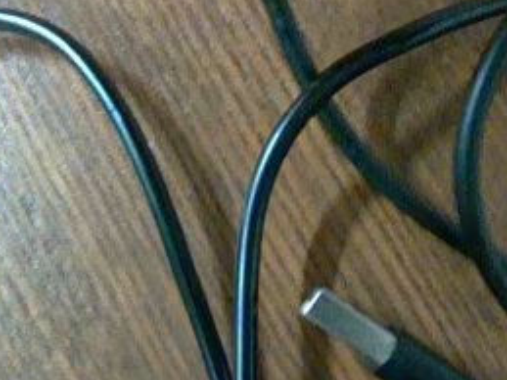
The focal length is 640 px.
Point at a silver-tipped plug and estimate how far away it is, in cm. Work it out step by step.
Pixel: (329, 312)
Endpoints: (310, 296), (390, 356)
Span in the image = √((390 - 310)² + (356 - 296)²) = 100 px
True span ≈ 1.5 cm
Distance = focal length · true span / span in the image = 640 · 1.5 / 100 = 9.6 cm
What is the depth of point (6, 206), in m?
0.10
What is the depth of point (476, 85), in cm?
9.9
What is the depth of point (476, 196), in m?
0.10
